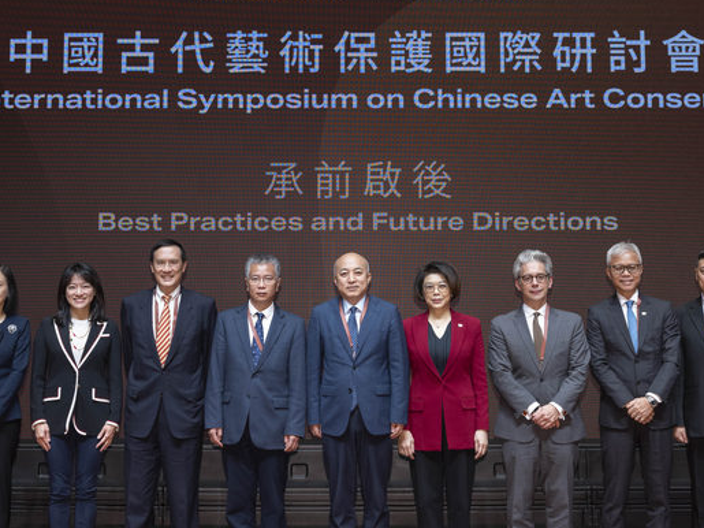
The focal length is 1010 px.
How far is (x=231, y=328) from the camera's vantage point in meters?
3.95

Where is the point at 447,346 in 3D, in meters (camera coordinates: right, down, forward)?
(0.37, 0.32, 3.91)

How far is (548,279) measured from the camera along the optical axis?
13.2 ft

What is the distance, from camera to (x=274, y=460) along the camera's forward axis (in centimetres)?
393

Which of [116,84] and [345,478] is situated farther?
[116,84]

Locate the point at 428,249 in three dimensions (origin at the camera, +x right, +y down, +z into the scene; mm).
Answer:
(385, -74, 5087)

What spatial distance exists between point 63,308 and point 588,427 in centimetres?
264

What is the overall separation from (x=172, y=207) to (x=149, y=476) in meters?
1.58

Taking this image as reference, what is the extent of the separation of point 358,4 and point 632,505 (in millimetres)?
2712

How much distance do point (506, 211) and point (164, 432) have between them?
2.12 m

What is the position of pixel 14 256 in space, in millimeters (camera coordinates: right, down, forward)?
(-1723, -39, 5121)

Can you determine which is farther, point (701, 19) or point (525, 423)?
point (701, 19)

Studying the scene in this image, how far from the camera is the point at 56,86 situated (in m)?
5.09

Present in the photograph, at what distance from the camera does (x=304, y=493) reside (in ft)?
14.3

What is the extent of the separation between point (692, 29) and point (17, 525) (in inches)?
157

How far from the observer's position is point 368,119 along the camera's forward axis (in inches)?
200

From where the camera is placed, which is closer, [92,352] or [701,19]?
[92,352]

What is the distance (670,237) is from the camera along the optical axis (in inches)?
202

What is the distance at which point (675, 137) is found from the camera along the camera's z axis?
5.13 meters

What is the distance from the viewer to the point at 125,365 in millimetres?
4098

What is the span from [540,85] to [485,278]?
1023 mm
